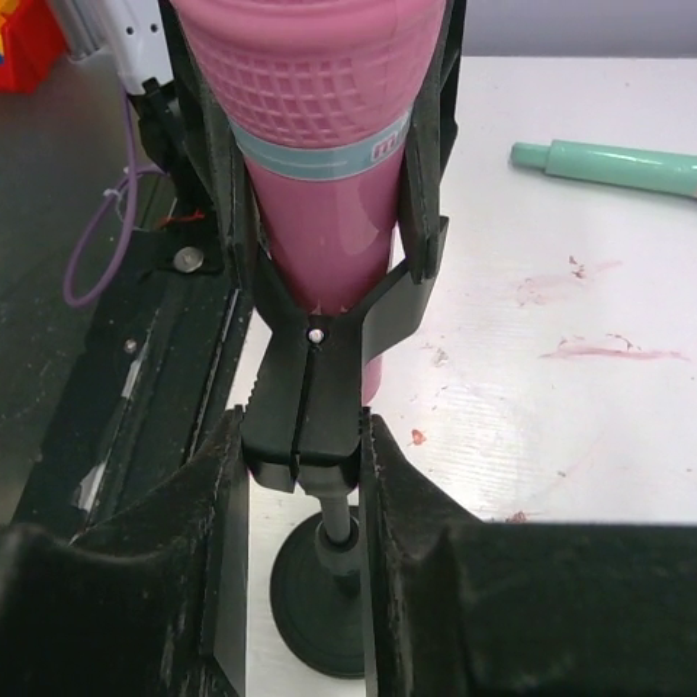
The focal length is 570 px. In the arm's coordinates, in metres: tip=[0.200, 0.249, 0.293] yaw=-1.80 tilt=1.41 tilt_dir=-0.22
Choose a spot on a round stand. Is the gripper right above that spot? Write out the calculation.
Round stand: pixel (315, 603)
Where the gripper would land: (310, 427)
Offset right in the picture ≈ -0.033 m
Offset up in the picture ≈ -0.010 m
Picture right, in the arm's axes = (cos(yaw), sin(yaw)) = (cos(-1.80), sin(-1.80)) = (-0.227, -0.974)
Picture up, in the arm's axes = (-sin(yaw), cos(yaw)) = (0.974, -0.227)
Move = offset right * picture right + offset up * picture up = -0.033 * (-0.227, -0.974) + (-0.010) * (0.974, -0.227) = (-0.002, 0.034) m
Target = tip + move = (0.200, 0.249) + (-0.002, 0.034) = (0.198, 0.283) m
Distance to move = sqrt((-0.002)^2 + 0.034^2) = 0.034 m
Lined up (within 0.02 m)? 0.034 >= 0.02, so no
